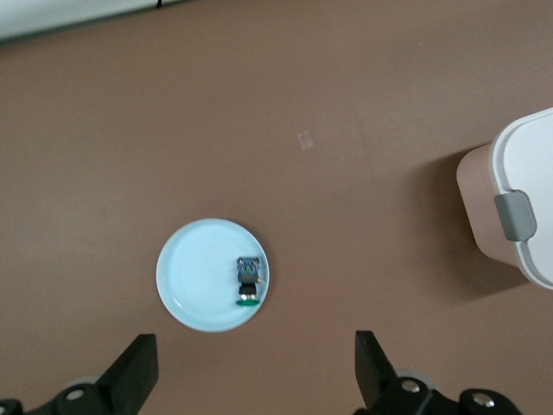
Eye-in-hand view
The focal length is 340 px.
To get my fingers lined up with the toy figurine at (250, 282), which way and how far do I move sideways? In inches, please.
Laterally, the toy figurine at (250, 282) lies away from the gripper tips by 1.5 inches left.
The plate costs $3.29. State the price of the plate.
The plate costs $3.29.
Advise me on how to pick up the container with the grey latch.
Grip it firmly by the sides of its body rather than by the lid or latch, in case the lid comes loose.
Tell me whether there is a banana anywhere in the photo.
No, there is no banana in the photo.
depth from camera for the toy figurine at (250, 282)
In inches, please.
The estimated depth of the toy figurine at (250, 282) from the camera is 21.3 inches.
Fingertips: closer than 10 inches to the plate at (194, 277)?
no
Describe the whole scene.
A small toy figure rests on a round, pale blue plate on a brown surface. A pink container with a white lid and a grey latch is partly in view at the right, and two black gripper parts reach in from the bottom edge.
